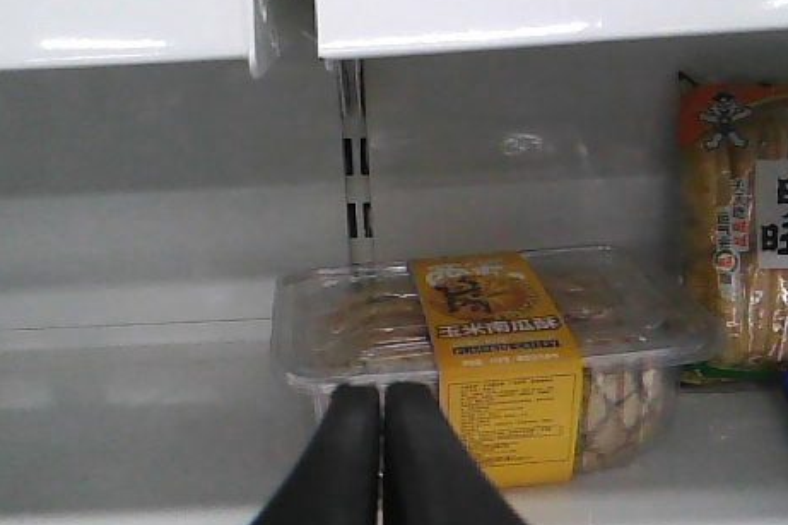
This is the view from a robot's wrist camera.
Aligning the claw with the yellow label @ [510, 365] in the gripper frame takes 70 mm to the right and 142 mm down.
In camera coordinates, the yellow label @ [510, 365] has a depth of 425 mm.
